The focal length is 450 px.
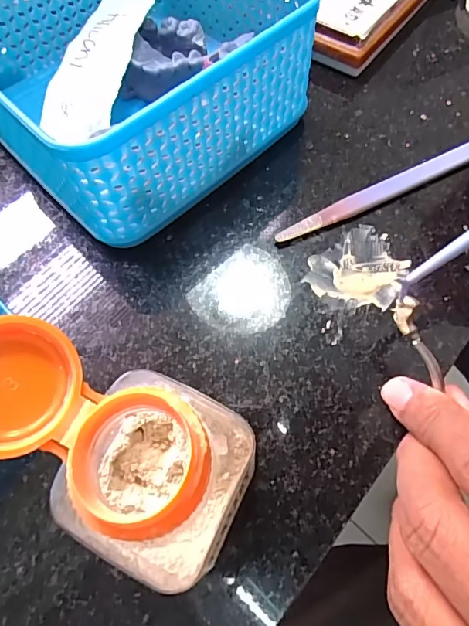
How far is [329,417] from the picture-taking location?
16.5 centimetres

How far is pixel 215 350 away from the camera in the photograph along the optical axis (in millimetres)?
177

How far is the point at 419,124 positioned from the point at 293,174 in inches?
2.88

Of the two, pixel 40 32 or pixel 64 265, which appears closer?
pixel 64 265

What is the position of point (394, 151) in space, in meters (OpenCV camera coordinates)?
(0.078, -0.079, 0.214)

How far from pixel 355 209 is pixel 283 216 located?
32 mm

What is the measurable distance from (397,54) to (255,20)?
90 mm

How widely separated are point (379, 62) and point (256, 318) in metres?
0.171

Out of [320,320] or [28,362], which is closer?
[28,362]

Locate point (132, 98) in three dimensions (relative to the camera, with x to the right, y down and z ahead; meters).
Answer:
(-0.053, -0.110, 0.221)

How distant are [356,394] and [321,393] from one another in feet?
0.041

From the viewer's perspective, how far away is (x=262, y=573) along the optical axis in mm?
148

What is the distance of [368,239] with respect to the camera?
194 millimetres

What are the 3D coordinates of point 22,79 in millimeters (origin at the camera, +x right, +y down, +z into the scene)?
(-114, -125, 228)

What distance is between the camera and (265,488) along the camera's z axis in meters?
0.157

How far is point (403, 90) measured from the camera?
0.230 m

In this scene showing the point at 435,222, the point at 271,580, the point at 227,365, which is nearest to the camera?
the point at 271,580

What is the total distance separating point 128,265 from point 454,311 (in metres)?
0.133

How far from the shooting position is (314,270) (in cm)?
18.9

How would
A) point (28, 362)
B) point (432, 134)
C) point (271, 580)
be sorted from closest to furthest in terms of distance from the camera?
point (28, 362) < point (271, 580) < point (432, 134)

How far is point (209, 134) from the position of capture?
175 mm

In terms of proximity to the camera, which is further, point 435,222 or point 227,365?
point 435,222

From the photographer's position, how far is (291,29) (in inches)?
6.41
